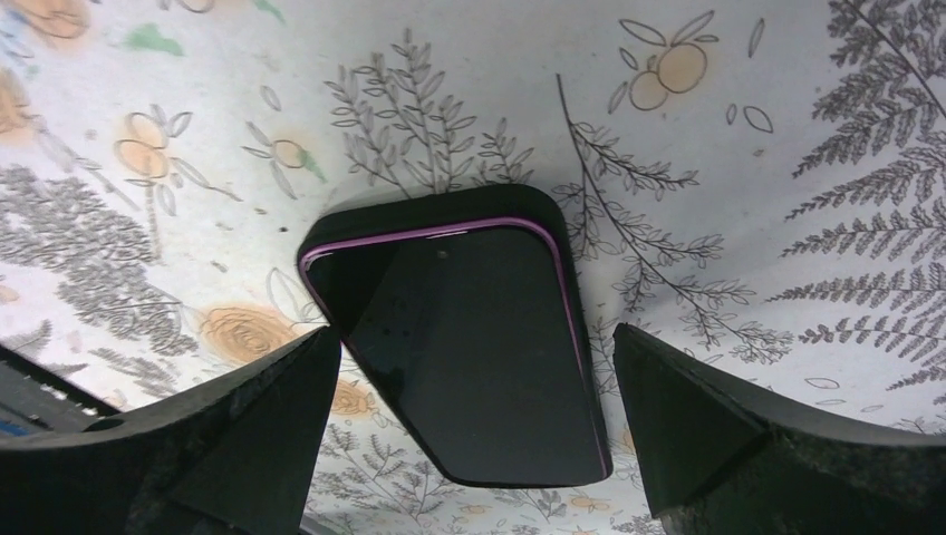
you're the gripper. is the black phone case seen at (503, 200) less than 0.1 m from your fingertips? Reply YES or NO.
YES.

